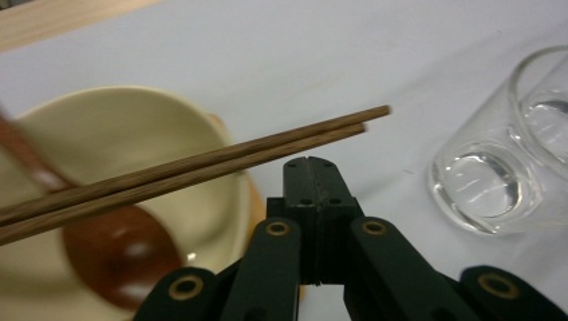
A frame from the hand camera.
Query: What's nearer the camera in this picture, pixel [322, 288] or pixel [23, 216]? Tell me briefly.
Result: Pixel [23, 216] is the nearer one.
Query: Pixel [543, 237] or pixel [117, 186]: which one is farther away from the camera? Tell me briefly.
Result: pixel [543, 237]
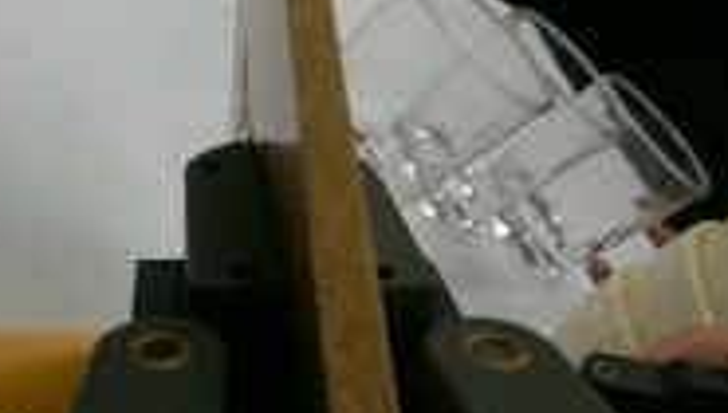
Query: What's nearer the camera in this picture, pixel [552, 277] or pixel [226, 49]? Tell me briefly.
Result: Pixel [226, 49] is the nearer one.
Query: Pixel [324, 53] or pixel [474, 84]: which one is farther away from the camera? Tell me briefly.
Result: pixel [474, 84]
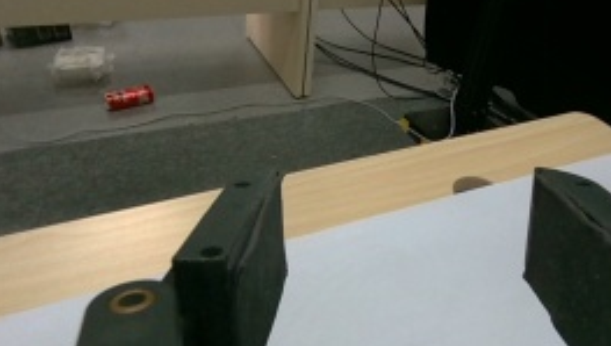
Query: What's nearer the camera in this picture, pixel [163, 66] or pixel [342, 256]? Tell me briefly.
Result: Pixel [342, 256] is the nearer one.
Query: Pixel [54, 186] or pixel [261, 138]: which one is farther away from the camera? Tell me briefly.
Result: pixel [261, 138]
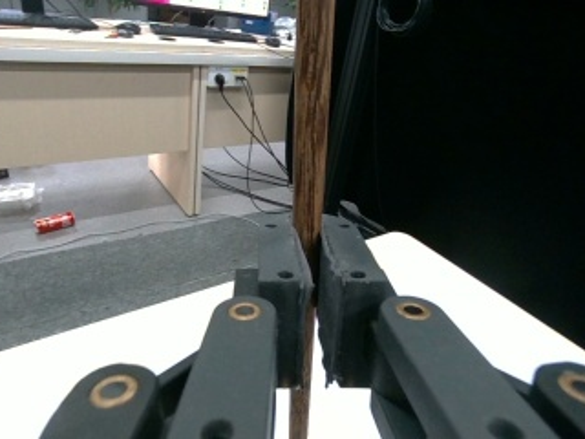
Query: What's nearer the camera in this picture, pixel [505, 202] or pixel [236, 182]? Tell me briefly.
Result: Pixel [505, 202] is the nearer one.
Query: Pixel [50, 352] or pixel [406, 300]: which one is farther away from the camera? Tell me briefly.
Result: pixel [50, 352]
